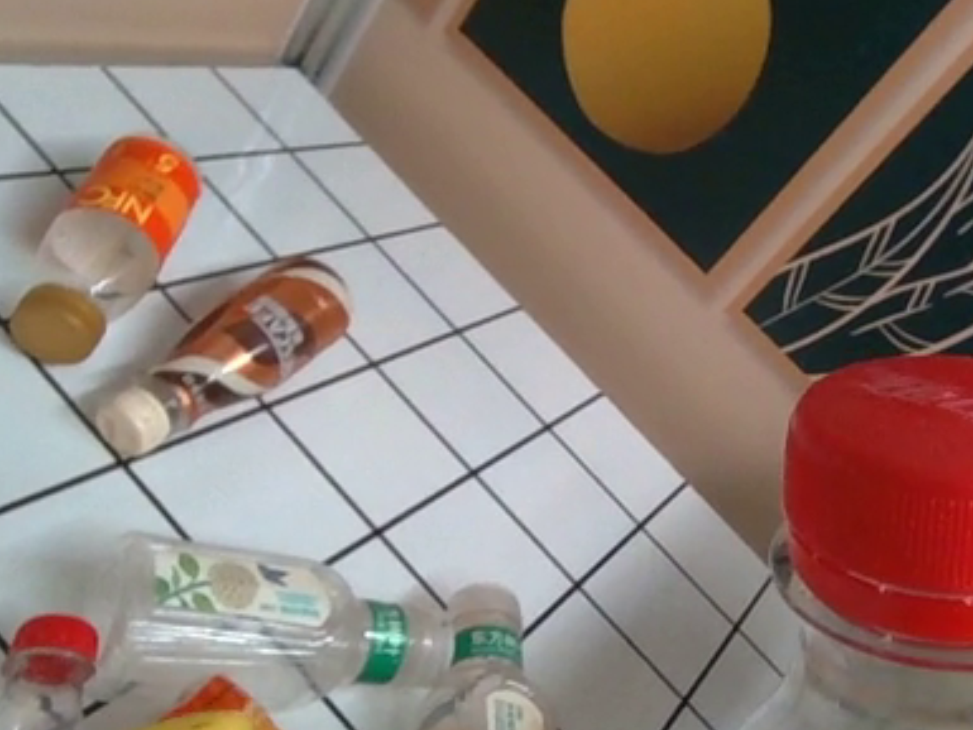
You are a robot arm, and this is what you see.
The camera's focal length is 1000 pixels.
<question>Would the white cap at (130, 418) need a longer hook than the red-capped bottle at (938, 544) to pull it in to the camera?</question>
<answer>yes</answer>
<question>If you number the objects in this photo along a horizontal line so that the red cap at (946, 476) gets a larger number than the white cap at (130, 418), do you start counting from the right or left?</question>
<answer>left</answer>
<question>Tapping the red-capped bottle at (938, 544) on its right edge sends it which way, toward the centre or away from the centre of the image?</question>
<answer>toward the centre</answer>
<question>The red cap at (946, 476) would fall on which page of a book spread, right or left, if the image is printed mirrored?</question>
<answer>left</answer>
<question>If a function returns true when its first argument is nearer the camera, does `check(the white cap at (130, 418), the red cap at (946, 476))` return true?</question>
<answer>no</answer>
